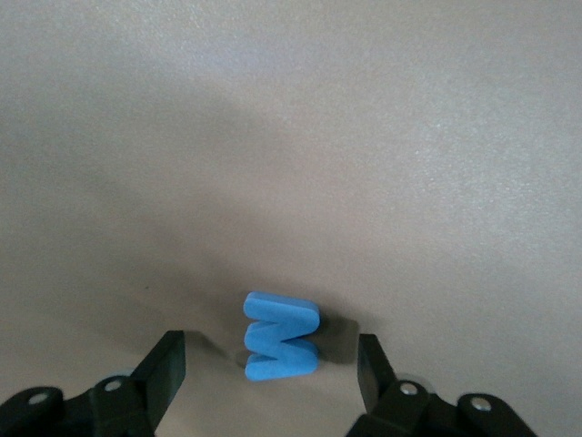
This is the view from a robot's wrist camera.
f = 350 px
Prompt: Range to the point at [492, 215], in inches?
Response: 6in

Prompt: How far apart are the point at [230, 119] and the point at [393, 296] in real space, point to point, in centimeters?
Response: 10cm

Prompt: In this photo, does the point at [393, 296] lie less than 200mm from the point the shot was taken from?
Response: yes

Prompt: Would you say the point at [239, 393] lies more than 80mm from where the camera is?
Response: yes

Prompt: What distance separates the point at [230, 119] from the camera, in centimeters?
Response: 13cm

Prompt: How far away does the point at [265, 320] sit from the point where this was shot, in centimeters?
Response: 14cm

